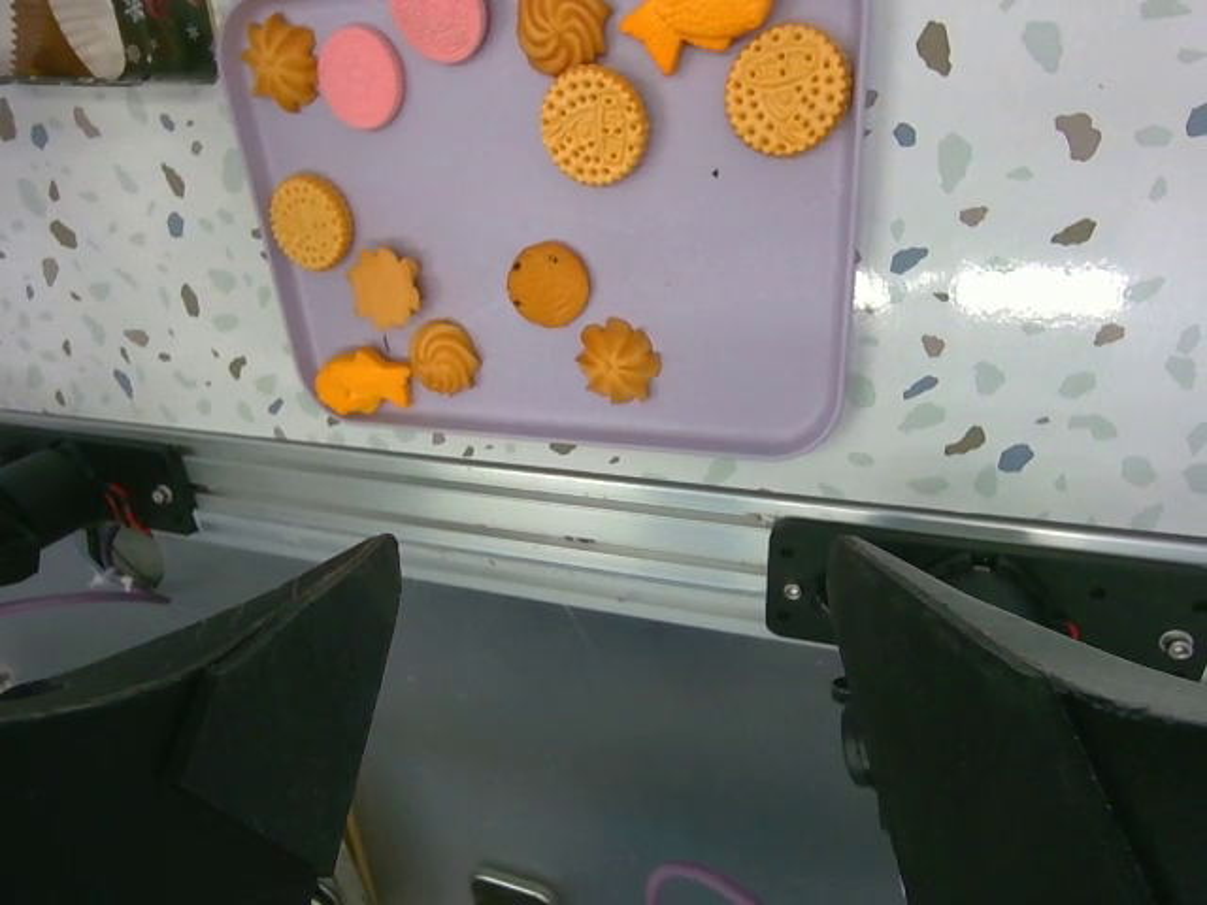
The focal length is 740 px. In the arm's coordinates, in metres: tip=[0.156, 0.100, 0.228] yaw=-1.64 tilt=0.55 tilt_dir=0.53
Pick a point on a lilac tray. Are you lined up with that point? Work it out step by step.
Lilac tray: pixel (719, 249)
Where the gripper would land: (776, 315)
Gap right in the picture ≈ -0.028 m
Gap up in the picture ≈ 0.028 m
Picture right, in the arm's axes = (cos(yaw), sin(yaw)) = (cos(-1.64), sin(-1.64)) = (-0.069, -0.998)
Picture up, in the arm's axes = (-sin(yaw), cos(yaw)) = (0.998, -0.069)
Move = gap right · picture right + gap up · picture up = -0.028 · (-0.069, -0.998) + 0.028 · (0.998, -0.069) = (0.030, 0.026) m
Goal = tip + move = (0.156, 0.100) + (0.030, 0.026) = (0.186, 0.126) m
Length of the move = √(0.030² + 0.026²) = 0.040 m
Lined up (within 0.02 m)? 0.040 ≥ 0.02, so no
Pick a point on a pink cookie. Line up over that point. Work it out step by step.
Pink cookie: pixel (363, 83)
Where the gripper would land: (776, 315)
Gap right in the picture ≈ -0.199 m
Gap up in the picture ≈ 0.098 m
Picture right, in the arm's axes = (cos(yaw), sin(yaw)) = (cos(-1.64), sin(-1.64)) = (-0.069, -0.998)
Picture up, in the arm's axes = (-sin(yaw), cos(yaw)) = (0.998, -0.069)
Move = gap right · picture right + gap up · picture up = -0.199 · (-0.069, -0.998) + 0.098 · (0.998, -0.069) = (0.112, 0.192) m
Goal = tip + move = (0.156, 0.100) + (0.112, 0.192) = (0.268, 0.292) m
Length of the move = √(0.112² + 0.192²) = 0.222 m
Lined up before moving (within 0.02 m)? 0.222 ≥ 0.02, so no
